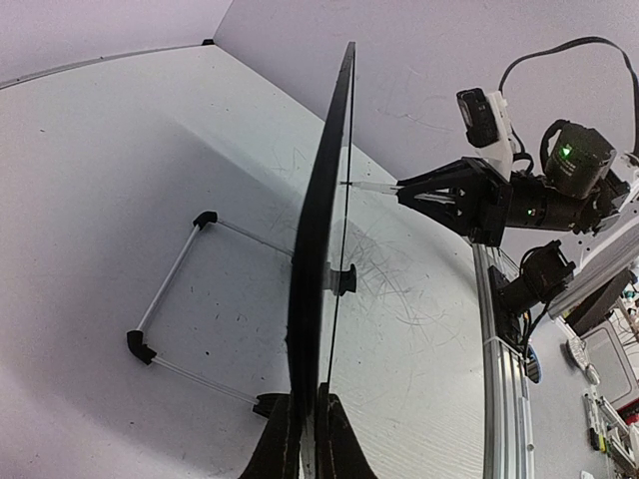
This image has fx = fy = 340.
What is the whiteboard @ <321, 211>'s position relative to the fingertips, in the tool frame? Measure in cm. Return JSON. Positive means right and down and forward.

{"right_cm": 0.2, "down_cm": -6.2, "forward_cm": 0.0}

